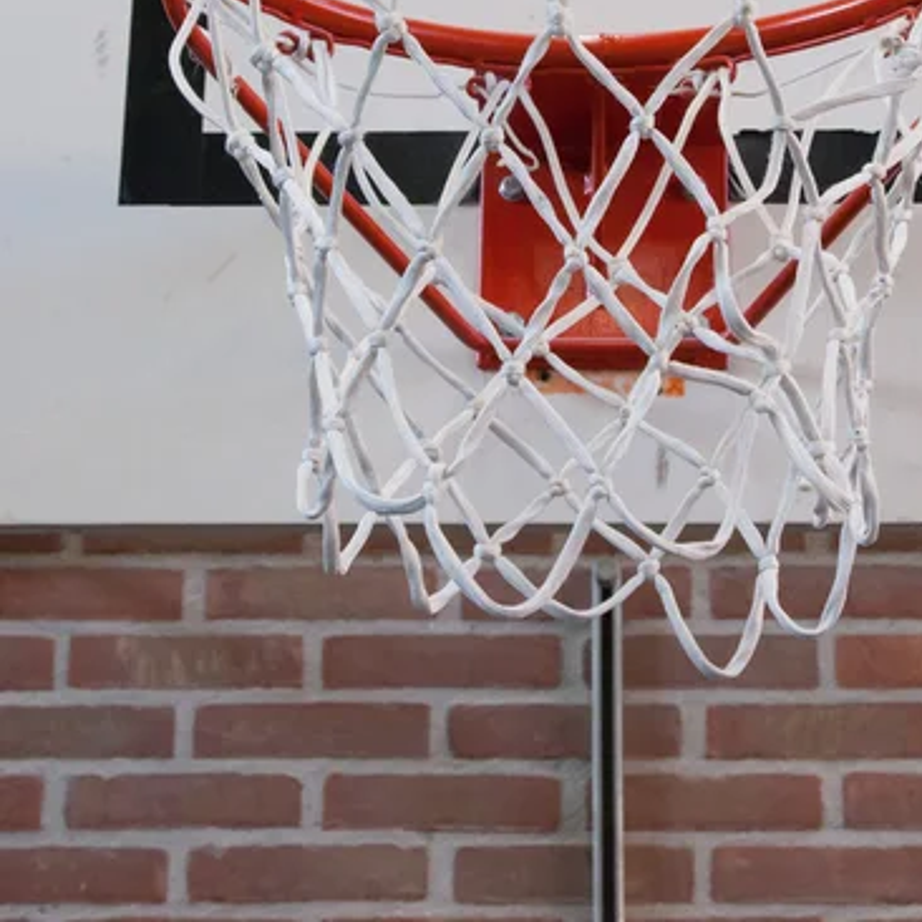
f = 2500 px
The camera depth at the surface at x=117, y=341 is 1.7m.
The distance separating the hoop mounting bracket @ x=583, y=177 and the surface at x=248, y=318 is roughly 0.3m.
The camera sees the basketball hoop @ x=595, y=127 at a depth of 1.6m.
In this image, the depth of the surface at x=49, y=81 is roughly 1.7m.
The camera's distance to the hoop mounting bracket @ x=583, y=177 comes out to 1.6m.
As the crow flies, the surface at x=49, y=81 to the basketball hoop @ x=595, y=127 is 0.4m.
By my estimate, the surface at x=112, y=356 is 1.7m from the camera.
